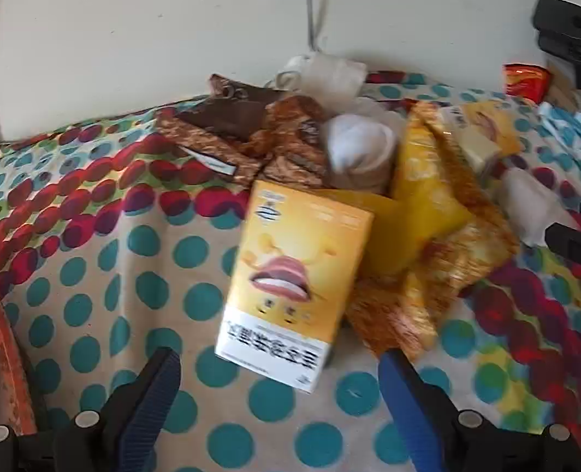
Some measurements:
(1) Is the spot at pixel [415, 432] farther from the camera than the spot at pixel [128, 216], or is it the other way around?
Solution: spot at pixel [128, 216]
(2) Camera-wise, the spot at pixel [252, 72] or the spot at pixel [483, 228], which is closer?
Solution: spot at pixel [483, 228]
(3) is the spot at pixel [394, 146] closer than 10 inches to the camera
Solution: yes
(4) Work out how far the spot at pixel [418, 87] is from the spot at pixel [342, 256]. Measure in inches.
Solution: 11.4
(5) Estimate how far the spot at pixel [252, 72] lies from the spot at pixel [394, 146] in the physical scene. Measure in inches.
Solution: 7.8
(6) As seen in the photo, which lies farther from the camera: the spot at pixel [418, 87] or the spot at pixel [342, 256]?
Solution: spot at pixel [418, 87]
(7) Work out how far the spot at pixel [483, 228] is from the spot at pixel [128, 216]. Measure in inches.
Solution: 8.9
